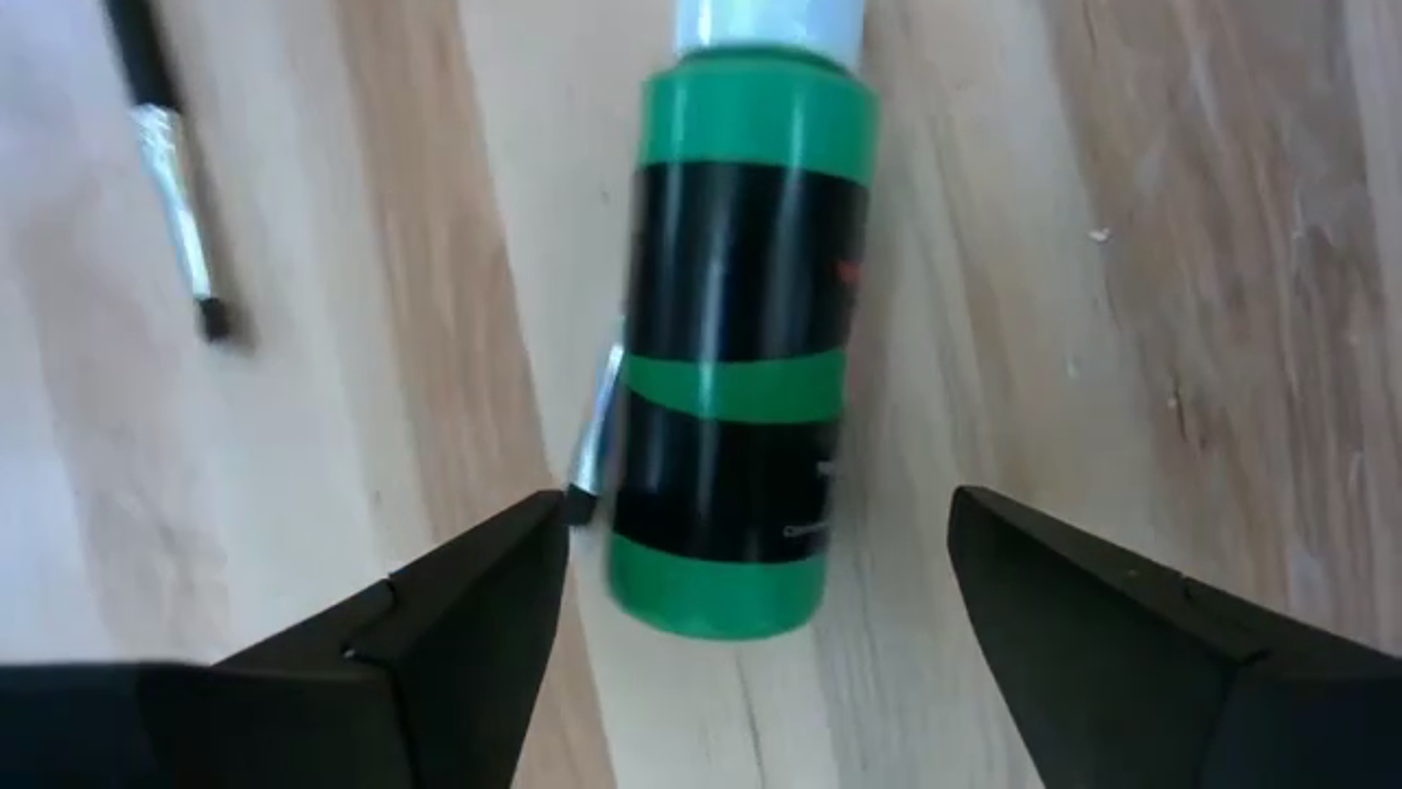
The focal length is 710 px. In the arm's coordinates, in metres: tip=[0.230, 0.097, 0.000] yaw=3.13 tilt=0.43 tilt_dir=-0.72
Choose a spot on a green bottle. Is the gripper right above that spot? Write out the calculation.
Green bottle: at (737, 373)
Where the gripper would land: (771, 525)
Error right in the picture ≈ 0.000 m
Error up in the picture ≈ 0.023 m
Picture right, in the arm's axes = (cos(yaw), sin(yaw)) = (cos(3.13), sin(3.13)) = (-1.000, 0.012)
Picture up, in the arm's axes = (-sin(yaw), cos(yaw)) = (-0.012, -1.000)
Move = error right * picture right + error up * picture up = 0.000 * (-1.000, 0.012) + 0.023 * (-0.012, -1.000) = (0.000, -0.023) m
New position = tip + move = (0.230, 0.097) + (0.000, -0.023) = (0.230, 0.074) m
Length of the move = sqrt(0.000^2 + (-0.023)^2) = 0.023 m
Lined up (within 0.02 m)? 0.023 >= 0.02, so no
